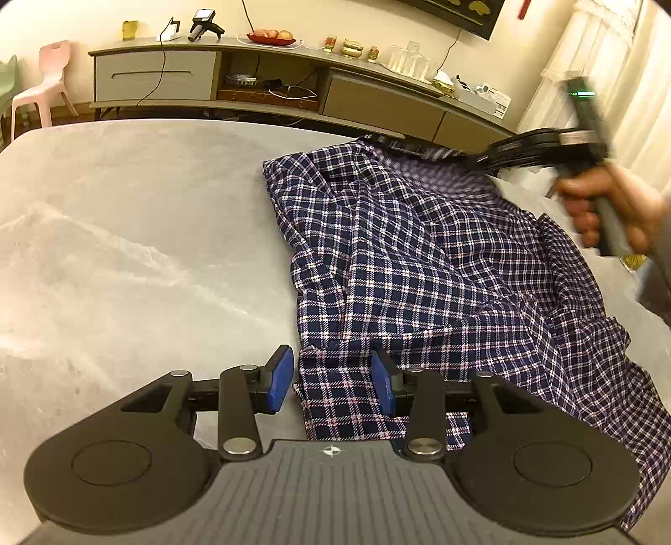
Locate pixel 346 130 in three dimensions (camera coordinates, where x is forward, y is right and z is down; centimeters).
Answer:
(142.6, 5.6, -75.0)

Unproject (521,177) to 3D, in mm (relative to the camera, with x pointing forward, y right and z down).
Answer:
(1603, 1136, -642)

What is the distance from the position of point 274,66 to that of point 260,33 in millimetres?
190

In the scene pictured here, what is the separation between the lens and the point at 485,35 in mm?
1185

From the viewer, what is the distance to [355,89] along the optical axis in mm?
1193

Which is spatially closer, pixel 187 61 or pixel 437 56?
pixel 187 61

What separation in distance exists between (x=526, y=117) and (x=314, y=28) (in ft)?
4.32

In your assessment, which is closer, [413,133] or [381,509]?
[381,509]

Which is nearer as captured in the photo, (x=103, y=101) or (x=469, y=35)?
(x=103, y=101)

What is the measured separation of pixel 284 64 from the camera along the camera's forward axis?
4.057 ft

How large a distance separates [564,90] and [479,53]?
0.55 metres

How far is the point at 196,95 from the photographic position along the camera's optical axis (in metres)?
1.10

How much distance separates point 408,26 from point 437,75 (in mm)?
330

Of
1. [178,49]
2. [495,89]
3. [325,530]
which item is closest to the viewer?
[325,530]

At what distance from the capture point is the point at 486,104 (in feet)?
4.88

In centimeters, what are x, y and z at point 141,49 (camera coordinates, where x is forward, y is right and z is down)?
(86.0, -81.9, -98.7)

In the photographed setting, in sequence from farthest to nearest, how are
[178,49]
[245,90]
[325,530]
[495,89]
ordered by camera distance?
[495,89], [245,90], [178,49], [325,530]

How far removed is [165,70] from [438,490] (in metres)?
1.51

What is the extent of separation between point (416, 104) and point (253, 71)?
798 mm

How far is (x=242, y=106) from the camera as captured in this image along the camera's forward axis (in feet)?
3.90

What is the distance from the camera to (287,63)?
123.3 centimetres

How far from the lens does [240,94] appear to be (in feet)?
3.85

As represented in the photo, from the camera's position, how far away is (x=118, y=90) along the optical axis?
0.96 metres
